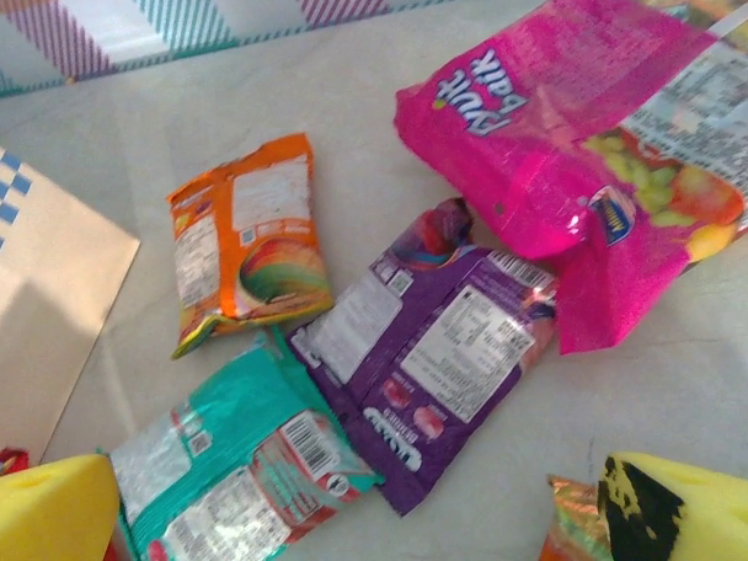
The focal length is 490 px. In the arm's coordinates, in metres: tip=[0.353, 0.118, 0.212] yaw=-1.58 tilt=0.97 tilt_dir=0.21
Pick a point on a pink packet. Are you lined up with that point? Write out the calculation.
Pink packet: pixel (551, 135)
Going straight down, the gripper lands at: (465, 520)
Error right in the image ≈ 0.074 m
Error up in the image ≈ 0.182 m
Image right, in the arm's axes = (cos(yaw), sin(yaw)) = (cos(-1.58), sin(-1.58)) = (-0.009, -1.000)
Image up, in the arm's axes = (-sin(yaw), cos(yaw)) = (1.000, -0.009)
Move = error right × image right + error up × image up = 0.074 × (-0.009, -1.000) + 0.182 × (1.000, -0.009) = (0.181, -0.076) m
Goal = tip + move = (0.353, 0.118) + (0.181, -0.076) = (0.534, 0.042) m
Distance to move = √(0.181² + (-0.076)²) = 0.196 m
Lined up (within 0.02 m)? 0.196 ≥ 0.02, so no
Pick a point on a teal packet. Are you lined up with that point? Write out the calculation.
Teal packet: pixel (225, 474)
Going straight down, the gripper lands at: (465, 520)
Error right in the image ≈ -0.127 m
Error up in the image ≈ 0.025 m
Image right, in the arm's axes = (cos(yaw), sin(yaw)) = (cos(-1.58), sin(-1.58)) = (-0.009, -1.000)
Image up, in the arm's axes = (-sin(yaw), cos(yaw)) = (1.000, -0.009)
Move = error right × image right + error up × image up = -0.127 × (-0.009, -1.000) + 0.025 × (1.000, -0.009) = (0.026, 0.127) m
Goal = tip + move = (0.353, 0.118) + (0.026, 0.127) = (0.379, 0.245) m
Distance to move = √(0.026² + 0.127²) = 0.130 m
Lined up (within 0.02 m)? 0.130 ≥ 0.02, so no
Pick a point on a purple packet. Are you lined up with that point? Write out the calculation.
Purple packet: pixel (434, 351)
Going straight down, the gripper lands at: (465, 520)
Error right in the image ≈ -0.004 m
Error up in the image ≈ 0.084 m
Image right, in the arm's axes = (cos(yaw), sin(yaw)) = (cos(-1.58), sin(-1.58)) = (-0.009, -1.000)
Image up, in the arm's axes = (-sin(yaw), cos(yaw)) = (1.000, -0.009)
Move = error right × image right + error up × image up = -0.004 × (-0.009, -1.000) + 0.084 × (1.000, -0.009) = (0.084, 0.003) m
Goal = tip + move = (0.353, 0.118) + (0.084, 0.003) = (0.437, 0.121) m
Distance to move = √(0.084² + 0.003²) = 0.084 m
Lined up (within 0.02 m)? 0.084 ≥ 0.02, so no
